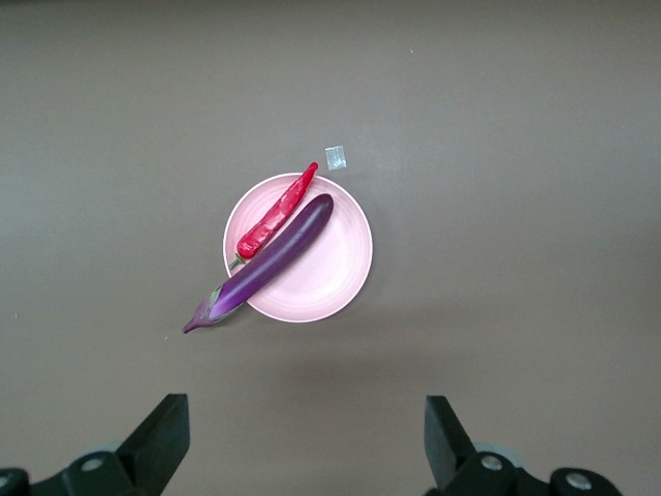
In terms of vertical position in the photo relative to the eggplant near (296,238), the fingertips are further down.
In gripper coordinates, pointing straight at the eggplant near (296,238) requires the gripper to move up.
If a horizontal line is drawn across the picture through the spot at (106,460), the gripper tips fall above it.
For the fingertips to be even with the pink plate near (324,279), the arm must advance 38.1 centimeters.
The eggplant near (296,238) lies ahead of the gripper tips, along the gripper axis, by 34.2 centimeters.
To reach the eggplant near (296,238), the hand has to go left.
